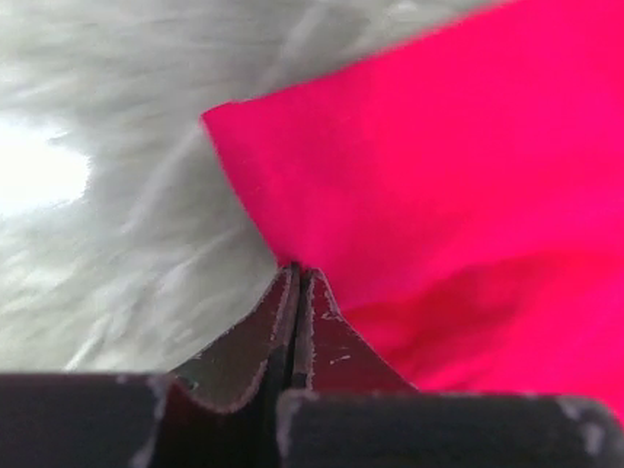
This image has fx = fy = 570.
> Is point [322, 298] set back farther from the camera than point [448, 366]? Yes or no?
no
> At what distance from the camera does point [538, 153] appear (centimeters)?
19.4 cm
> Distance from point [410, 93] to point [448, 366] (centimeters)?
9.9 cm
> Work out how far point [387, 310] is from the camera's viewpoint. (Unit: centimeters)
20.3 cm
> please estimate depth for point [307, 154]
(Unit: centimeters)
18.2 cm
> What is the direct line distance between point [322, 298] and point [387, 310] (centimeters)?
8.8 cm
> So how far away from us is point [410, 93] in this picture (centimeters)?
18.2 cm
> Report the depth value at point [428, 246]. (Unit: centimeters)
19.6 cm
